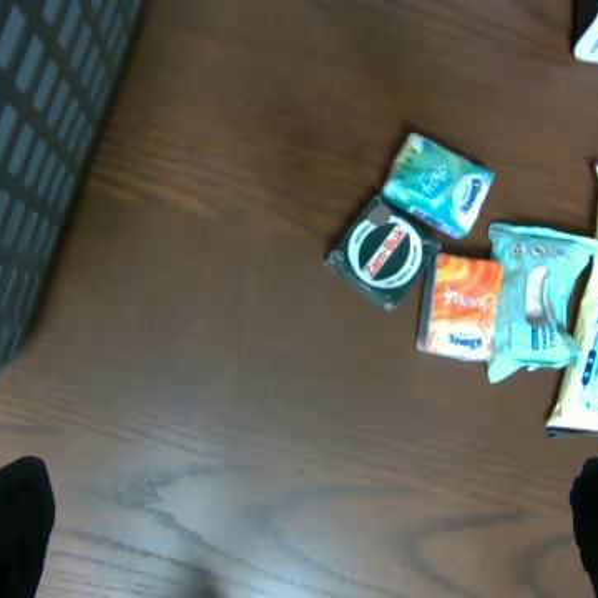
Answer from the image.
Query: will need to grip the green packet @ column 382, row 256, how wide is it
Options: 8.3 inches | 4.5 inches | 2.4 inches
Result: 2.4 inches
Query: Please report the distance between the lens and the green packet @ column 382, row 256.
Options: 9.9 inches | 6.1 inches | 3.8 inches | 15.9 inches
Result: 15.9 inches
